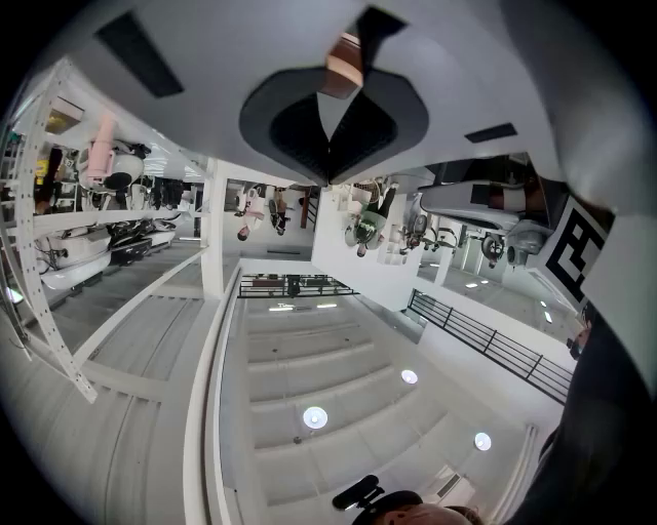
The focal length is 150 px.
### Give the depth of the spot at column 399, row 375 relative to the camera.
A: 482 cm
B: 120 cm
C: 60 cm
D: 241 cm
A

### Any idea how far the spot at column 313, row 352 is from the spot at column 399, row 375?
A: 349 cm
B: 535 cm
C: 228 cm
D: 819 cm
A

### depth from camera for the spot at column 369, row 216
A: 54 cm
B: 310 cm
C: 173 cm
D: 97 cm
B

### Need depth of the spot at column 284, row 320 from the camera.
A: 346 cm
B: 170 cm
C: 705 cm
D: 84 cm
C

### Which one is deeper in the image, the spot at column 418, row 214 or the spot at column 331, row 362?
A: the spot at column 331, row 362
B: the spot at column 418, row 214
A

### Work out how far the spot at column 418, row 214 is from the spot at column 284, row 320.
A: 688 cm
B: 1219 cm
A

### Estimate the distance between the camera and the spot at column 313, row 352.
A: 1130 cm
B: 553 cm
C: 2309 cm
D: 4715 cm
B

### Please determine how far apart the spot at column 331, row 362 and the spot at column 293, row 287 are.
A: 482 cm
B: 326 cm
B

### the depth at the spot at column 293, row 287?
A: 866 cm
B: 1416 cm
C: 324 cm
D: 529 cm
D

